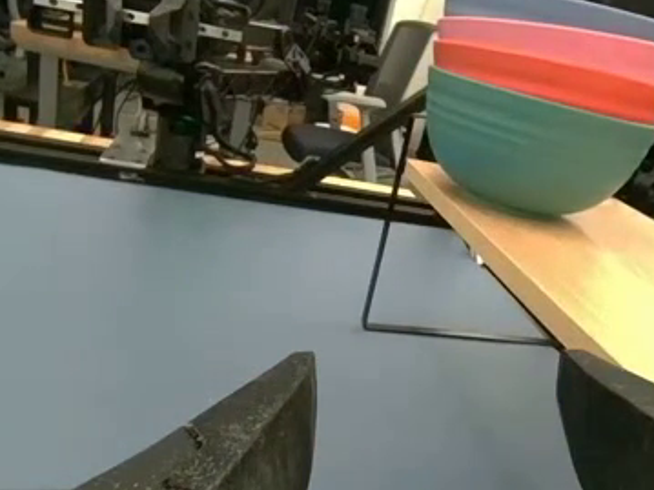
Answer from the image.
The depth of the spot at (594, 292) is 24.7 centimetres.
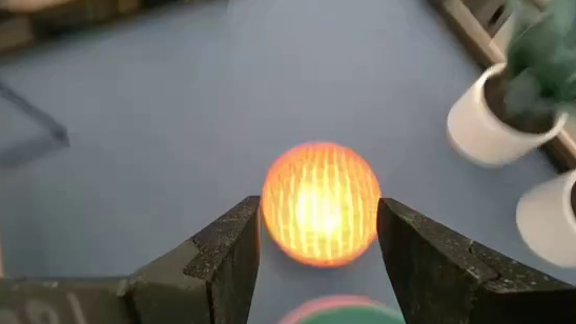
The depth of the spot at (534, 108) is 32.3 centimetres.
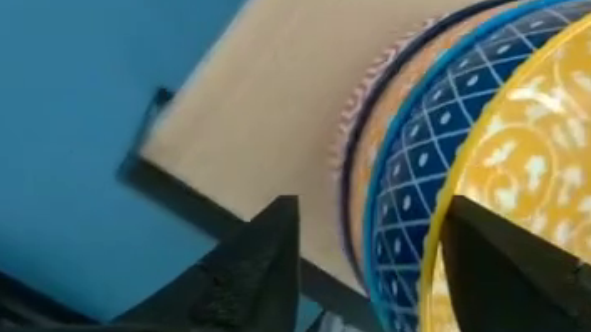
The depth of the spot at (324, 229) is 21.3 centimetres.
